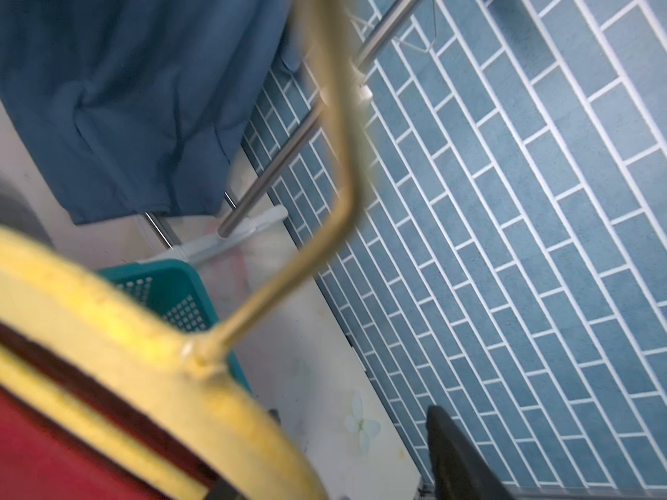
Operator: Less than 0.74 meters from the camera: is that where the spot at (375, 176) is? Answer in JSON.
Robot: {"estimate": true}
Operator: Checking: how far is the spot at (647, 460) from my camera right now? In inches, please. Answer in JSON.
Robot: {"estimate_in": 16.1}
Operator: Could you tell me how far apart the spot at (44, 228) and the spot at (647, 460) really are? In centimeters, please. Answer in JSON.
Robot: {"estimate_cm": 96.1}
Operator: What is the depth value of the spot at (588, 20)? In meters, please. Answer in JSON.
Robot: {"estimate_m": 0.347}
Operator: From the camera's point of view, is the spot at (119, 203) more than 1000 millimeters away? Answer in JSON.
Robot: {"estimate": false}
